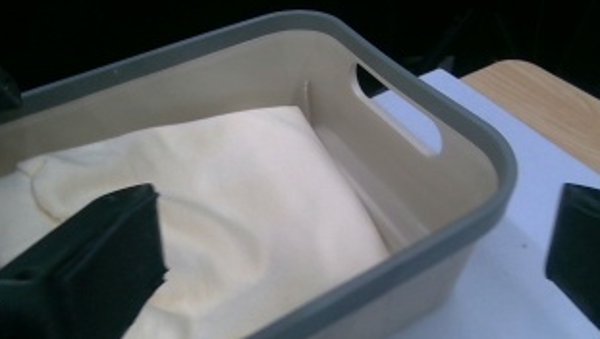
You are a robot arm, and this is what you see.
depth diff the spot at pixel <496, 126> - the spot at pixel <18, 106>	0.112 meters.
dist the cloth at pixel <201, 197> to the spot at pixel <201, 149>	0.036 meters.
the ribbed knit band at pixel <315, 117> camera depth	No ribbed knit band in view.
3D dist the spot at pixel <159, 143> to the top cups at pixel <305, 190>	Not in the image.
